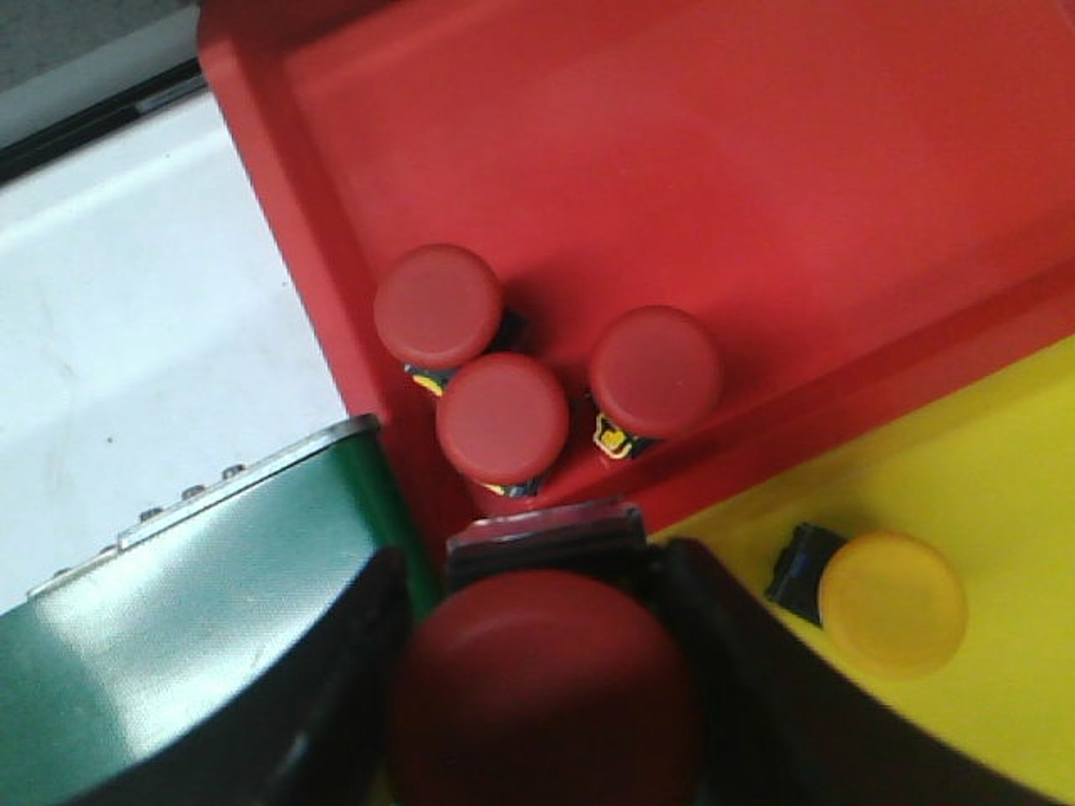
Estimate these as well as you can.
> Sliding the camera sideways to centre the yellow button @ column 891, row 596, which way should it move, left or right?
Right
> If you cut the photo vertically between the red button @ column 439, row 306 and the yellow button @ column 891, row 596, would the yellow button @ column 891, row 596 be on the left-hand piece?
No
